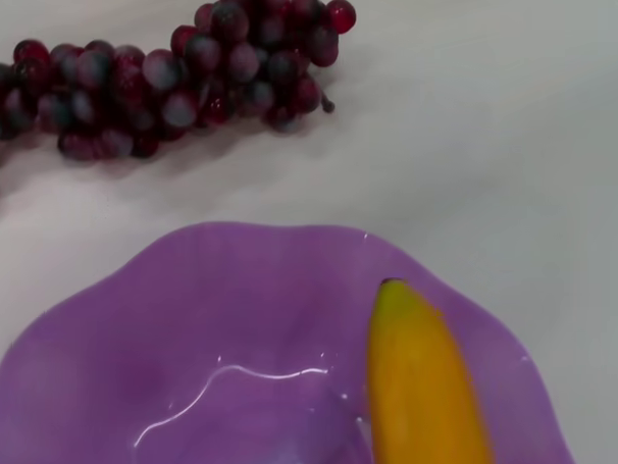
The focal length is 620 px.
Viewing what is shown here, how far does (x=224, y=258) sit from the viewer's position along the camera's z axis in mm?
252

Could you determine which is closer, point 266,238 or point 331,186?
point 266,238

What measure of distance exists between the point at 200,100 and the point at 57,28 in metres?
0.13

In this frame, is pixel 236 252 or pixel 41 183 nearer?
pixel 236 252

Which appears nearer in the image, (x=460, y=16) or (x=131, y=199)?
(x=131, y=199)

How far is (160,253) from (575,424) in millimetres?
198

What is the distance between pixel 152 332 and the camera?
248 millimetres

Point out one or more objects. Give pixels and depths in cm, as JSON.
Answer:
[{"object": "plate", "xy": [184, 326], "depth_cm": 25.6}]

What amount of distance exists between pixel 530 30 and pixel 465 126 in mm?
107

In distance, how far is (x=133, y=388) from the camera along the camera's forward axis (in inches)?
9.73

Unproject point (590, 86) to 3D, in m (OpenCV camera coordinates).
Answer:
(0.180, -0.093, 0.397)

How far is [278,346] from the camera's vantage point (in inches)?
10.66

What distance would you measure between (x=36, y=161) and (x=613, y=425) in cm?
30.5

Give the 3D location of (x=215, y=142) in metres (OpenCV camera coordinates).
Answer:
(-0.051, -0.049, 0.338)

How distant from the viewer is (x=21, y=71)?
0.30 meters

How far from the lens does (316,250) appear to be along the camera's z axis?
25.3cm

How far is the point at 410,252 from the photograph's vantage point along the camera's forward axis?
317mm

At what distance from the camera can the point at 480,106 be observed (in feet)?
1.23
